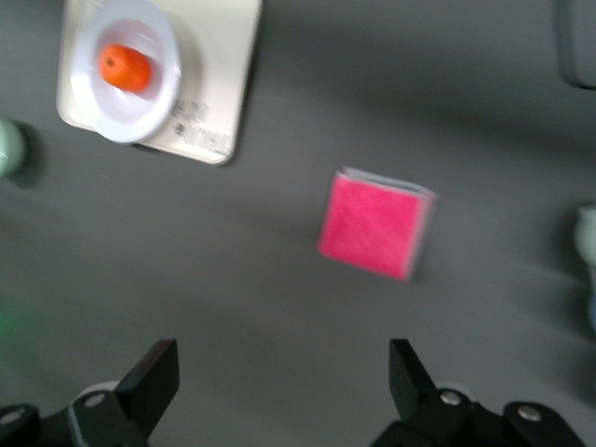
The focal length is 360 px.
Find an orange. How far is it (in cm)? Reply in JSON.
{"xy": [125, 67], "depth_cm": 53.9}
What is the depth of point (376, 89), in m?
0.459
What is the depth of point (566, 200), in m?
0.397
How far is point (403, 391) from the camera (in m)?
0.126
